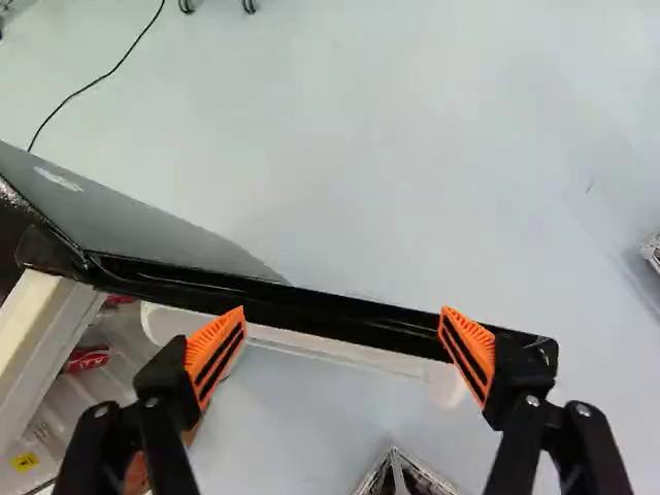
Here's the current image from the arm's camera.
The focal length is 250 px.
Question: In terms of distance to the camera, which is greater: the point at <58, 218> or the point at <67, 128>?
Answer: the point at <67, 128>

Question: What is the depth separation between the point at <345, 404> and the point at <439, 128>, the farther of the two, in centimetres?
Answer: 17.5 cm

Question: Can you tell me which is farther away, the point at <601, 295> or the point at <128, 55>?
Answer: the point at <128, 55>

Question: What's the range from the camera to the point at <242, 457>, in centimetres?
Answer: 93.6 cm

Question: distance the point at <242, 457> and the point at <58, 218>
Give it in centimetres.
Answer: 104.7 cm

